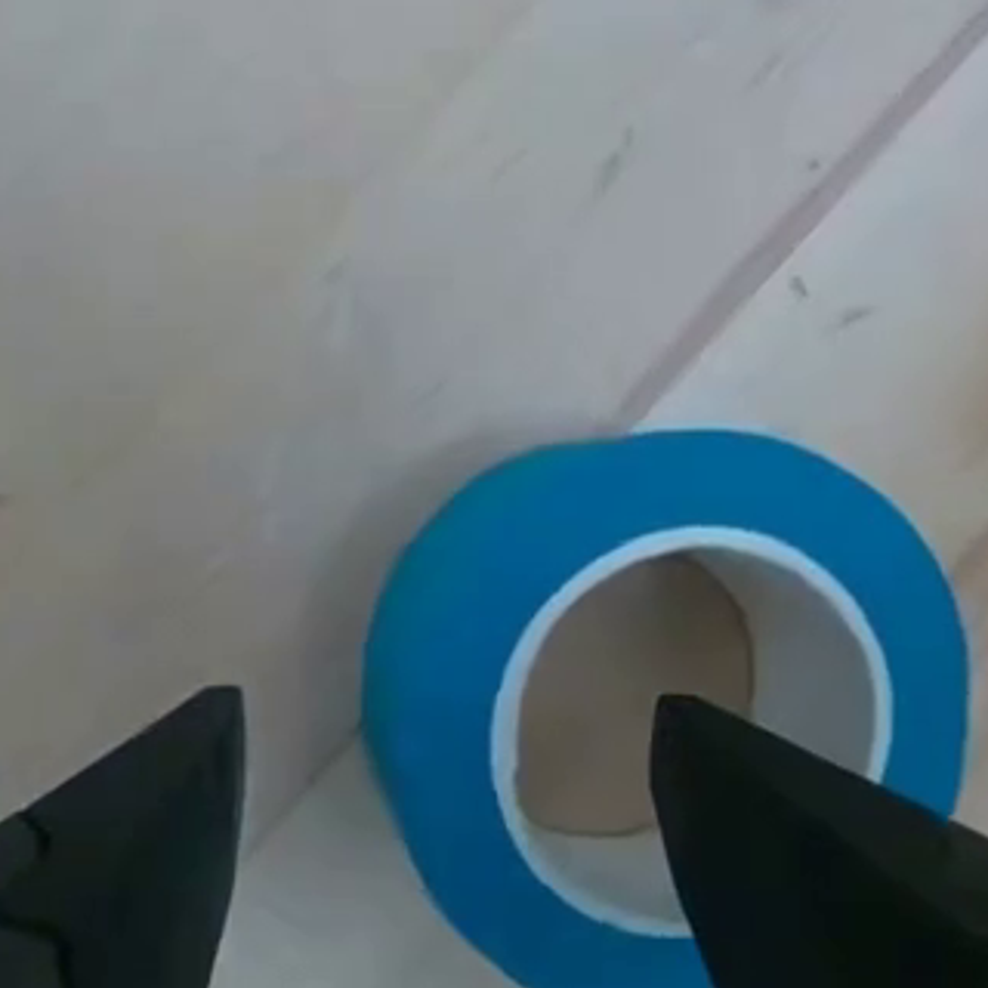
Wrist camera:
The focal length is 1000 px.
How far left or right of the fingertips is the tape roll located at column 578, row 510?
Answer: right: 1.1 cm
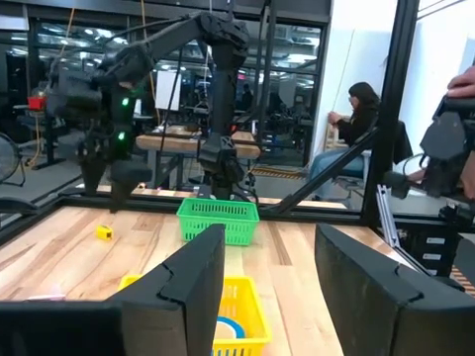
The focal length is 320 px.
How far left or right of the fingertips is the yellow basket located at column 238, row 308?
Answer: left: 1.6 cm
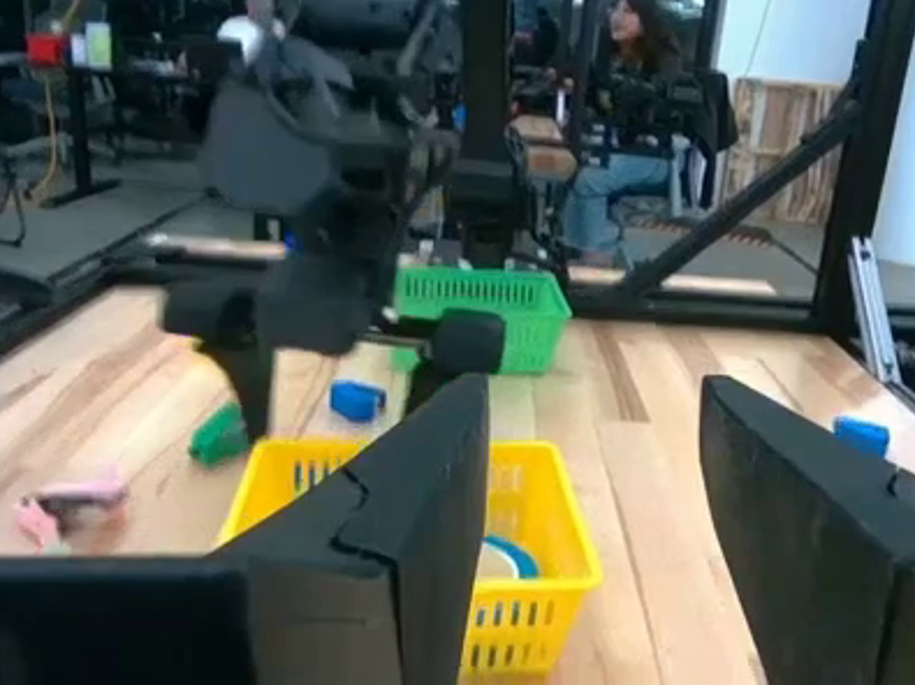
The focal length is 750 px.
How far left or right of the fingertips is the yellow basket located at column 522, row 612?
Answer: left: 1.4 cm
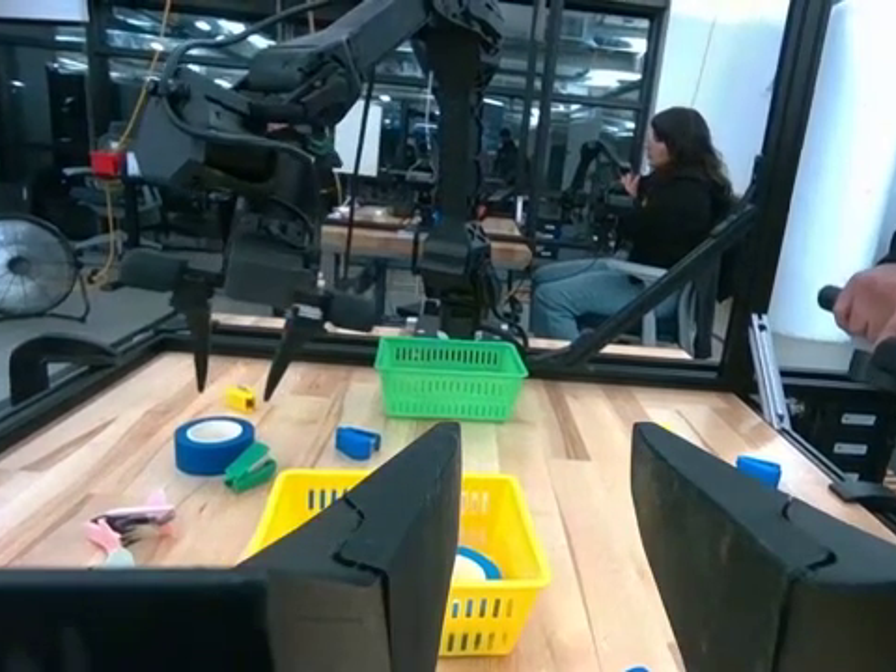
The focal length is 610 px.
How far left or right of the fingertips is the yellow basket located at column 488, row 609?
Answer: left: 1.4 cm
